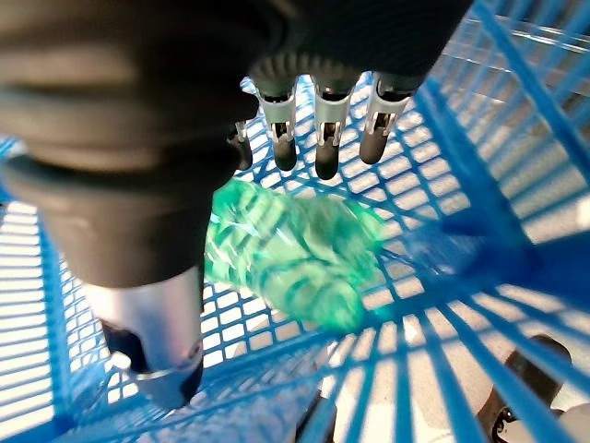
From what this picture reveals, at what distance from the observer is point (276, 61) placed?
0.07 meters

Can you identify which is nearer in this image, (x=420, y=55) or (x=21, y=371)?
(x=420, y=55)

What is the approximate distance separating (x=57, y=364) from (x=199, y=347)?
11.51 inches

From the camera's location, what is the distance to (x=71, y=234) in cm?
6.0

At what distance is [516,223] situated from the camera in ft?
0.57

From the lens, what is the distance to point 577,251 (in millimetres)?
153

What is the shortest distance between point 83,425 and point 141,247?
30.3cm

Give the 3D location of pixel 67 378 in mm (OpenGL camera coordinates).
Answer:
(-212, -142, -289)

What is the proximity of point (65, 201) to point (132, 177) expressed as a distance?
0.042 feet

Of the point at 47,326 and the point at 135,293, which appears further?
the point at 47,326

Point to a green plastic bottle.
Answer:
(295, 249)

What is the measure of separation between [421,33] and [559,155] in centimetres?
14.2

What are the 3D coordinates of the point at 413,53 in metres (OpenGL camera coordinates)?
(0.032, 0.045, -0.072)

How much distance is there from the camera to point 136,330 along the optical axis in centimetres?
8.1

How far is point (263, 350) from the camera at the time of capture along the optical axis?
0.21 meters

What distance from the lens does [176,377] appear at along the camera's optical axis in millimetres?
96

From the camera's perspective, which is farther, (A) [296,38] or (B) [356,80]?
(B) [356,80]

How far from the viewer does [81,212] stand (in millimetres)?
56
